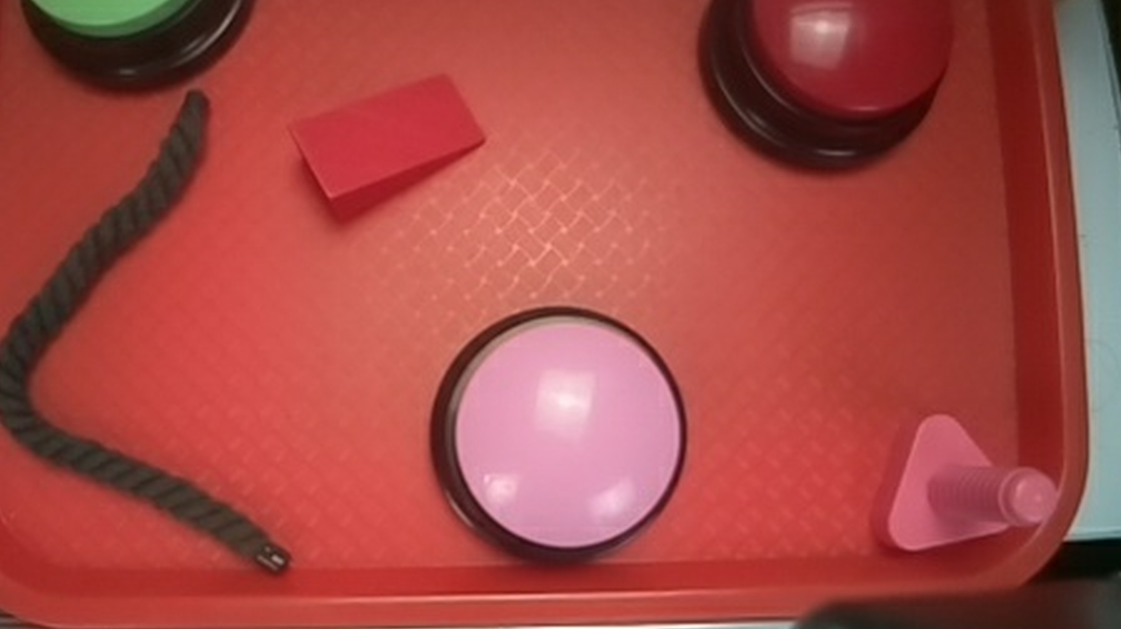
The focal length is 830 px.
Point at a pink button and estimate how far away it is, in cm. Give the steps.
Pixel: (560, 433)
Edges: (470, 522), (648, 344)
Size in pixels = √((648 − 470)² + (522 − 344)²) = 252 px
Actual size ≈ 8.0 cm
Distance from the camera = focal length × actual size ÷ size in pixels = 830 × 8.0 ÷ 252 = 26.3 cm
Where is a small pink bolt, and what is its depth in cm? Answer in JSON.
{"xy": [959, 490], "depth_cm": 26.9}
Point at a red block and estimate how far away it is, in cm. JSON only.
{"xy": [388, 143], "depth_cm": 27.9}
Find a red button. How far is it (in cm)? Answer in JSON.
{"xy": [855, 18], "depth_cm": 26.6}
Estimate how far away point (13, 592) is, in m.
0.27
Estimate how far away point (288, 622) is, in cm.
27.4
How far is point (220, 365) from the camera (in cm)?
28.9
